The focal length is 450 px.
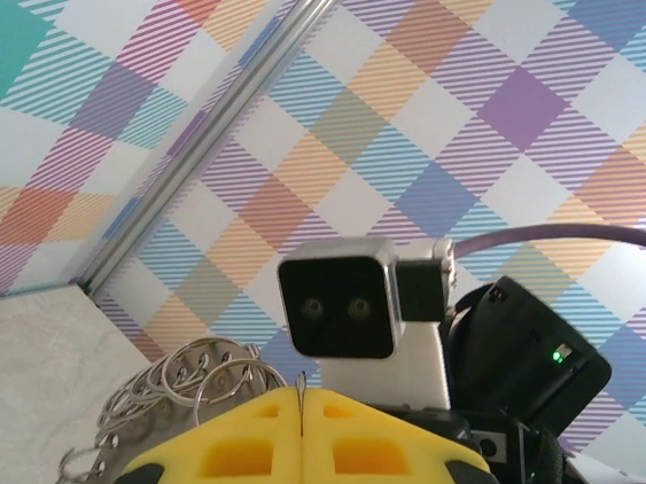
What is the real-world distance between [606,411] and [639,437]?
0.056m

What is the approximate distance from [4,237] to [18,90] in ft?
0.685

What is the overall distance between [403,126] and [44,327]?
579 millimetres

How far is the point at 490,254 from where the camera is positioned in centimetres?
67.4

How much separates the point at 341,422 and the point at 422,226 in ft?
2.069

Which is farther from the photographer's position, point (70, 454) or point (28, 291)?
point (28, 291)

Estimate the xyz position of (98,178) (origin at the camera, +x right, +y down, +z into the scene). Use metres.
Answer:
(-0.301, -0.085, 0.585)

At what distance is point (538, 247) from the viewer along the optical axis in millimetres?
663

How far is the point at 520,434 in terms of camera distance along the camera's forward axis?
6.51 inches

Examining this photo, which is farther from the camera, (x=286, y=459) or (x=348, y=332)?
(x=348, y=332)

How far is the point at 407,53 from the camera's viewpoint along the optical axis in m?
0.676

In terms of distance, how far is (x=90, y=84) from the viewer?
45.6cm

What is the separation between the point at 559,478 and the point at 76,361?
560mm

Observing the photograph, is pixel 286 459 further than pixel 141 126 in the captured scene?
No

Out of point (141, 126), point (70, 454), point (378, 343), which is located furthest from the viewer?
point (141, 126)

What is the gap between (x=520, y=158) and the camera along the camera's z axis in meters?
0.659

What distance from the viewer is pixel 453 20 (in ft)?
2.173

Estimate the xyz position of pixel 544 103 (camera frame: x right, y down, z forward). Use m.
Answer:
(0.312, -0.195, 0.649)

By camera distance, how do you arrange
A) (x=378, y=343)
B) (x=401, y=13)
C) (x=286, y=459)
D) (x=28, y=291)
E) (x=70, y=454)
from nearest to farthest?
(x=286, y=459) → (x=378, y=343) → (x=70, y=454) → (x=28, y=291) → (x=401, y=13)

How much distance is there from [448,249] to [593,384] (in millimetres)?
130

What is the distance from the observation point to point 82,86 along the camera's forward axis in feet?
1.474

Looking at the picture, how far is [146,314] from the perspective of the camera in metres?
0.766

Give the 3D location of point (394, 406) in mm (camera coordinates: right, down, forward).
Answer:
(27, 63, 173)
